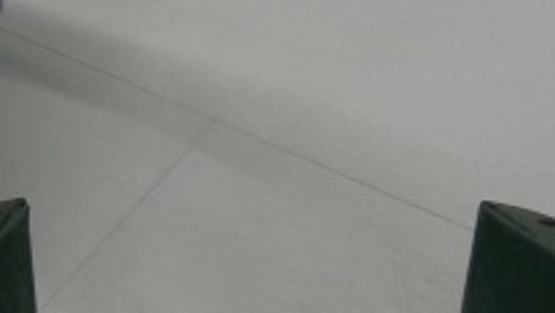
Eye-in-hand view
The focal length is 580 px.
* **camera-nearest of point x=290, y=244 and point x=293, y=81:** point x=290, y=244
* **camera-nearest of point x=516, y=185 and point x=164, y=30:** point x=516, y=185
* **depth reading for point x=427, y=135:** 19.6 centimeters
* **point x=178, y=73 depth estimate:** 21.6 centimeters
